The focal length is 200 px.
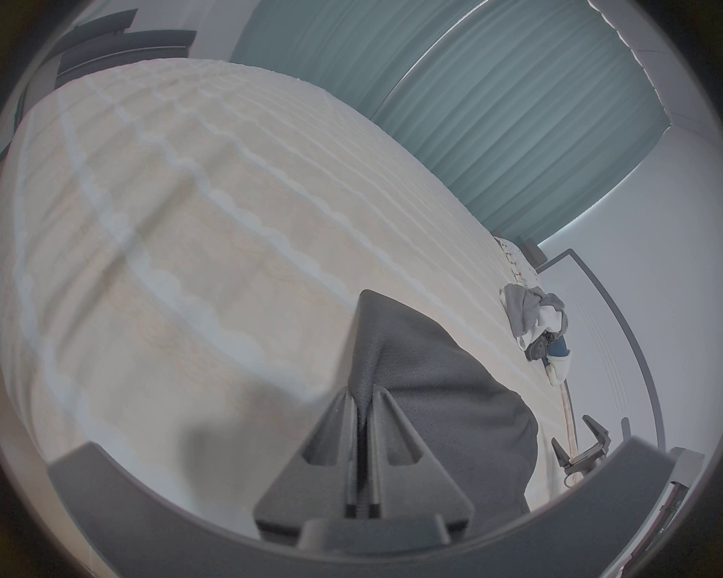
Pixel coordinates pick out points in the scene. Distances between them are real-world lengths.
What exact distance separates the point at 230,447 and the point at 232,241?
118mm

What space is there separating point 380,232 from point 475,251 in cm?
44.1

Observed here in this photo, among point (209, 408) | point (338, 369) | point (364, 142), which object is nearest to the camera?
point (209, 408)

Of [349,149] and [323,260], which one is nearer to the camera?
[323,260]

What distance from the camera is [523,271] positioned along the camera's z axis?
88.1 cm

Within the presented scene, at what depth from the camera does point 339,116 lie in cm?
51.4

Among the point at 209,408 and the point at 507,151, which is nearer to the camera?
the point at 209,408

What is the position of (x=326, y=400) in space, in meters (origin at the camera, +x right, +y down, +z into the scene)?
(-0.019, 0.062, 0.101)

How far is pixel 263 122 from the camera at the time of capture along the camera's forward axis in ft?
0.713

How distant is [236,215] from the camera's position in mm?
125

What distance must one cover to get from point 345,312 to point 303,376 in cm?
5.5

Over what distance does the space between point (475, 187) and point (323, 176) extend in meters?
1.534

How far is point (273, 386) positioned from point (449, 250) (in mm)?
374

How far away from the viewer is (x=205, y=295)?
89mm

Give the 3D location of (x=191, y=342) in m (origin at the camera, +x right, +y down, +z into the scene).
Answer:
(-0.081, 0.026, 0.074)

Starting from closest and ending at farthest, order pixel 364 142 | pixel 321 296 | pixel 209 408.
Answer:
pixel 209 408 → pixel 321 296 → pixel 364 142

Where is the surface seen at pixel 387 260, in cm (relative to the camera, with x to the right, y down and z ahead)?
(3.0, -3.1, 20.9)

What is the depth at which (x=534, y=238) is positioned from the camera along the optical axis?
1346 mm

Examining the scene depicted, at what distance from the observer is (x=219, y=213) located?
11.6 centimetres

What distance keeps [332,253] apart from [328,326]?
0.068m

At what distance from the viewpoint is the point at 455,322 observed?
232mm

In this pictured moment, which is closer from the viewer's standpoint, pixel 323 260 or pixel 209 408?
pixel 209 408

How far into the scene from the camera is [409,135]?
1.170 meters
